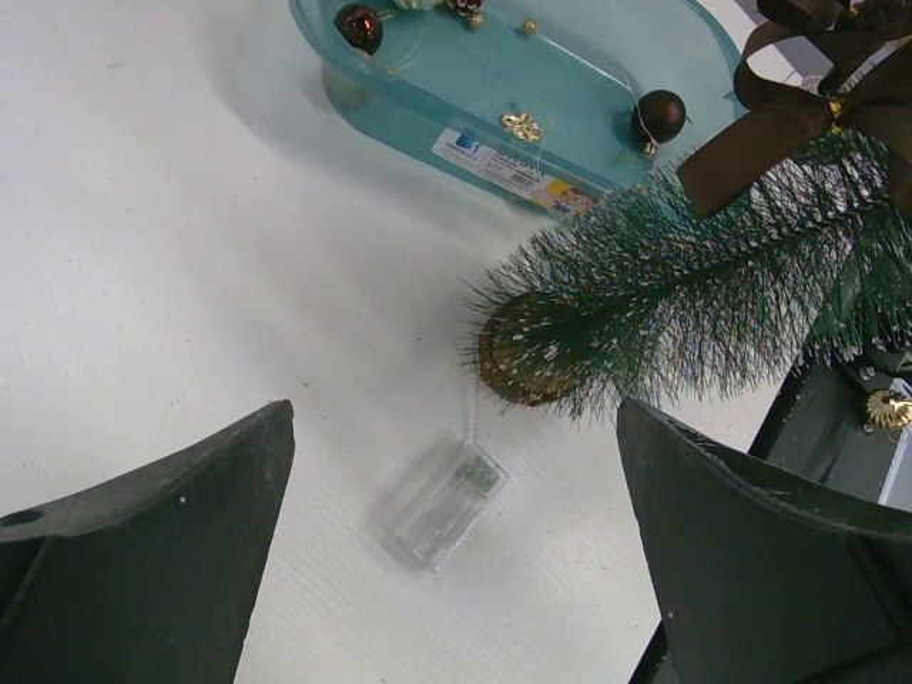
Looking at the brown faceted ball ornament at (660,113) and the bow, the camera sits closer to the bow.
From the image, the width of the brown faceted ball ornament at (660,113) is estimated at 0.047 meters.
